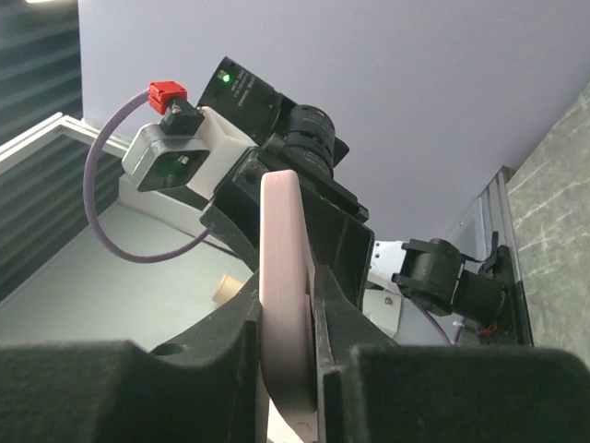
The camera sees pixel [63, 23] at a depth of 95.3 inches.
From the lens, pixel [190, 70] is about 30.8 inches away.
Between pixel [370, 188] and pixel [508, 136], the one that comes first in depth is pixel [508, 136].
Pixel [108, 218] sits 146.5 inches from the camera.
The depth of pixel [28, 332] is 116.5 inches.
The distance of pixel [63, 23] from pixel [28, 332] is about 83.8 inches.
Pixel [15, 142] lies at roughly 33.6 inches from the camera.
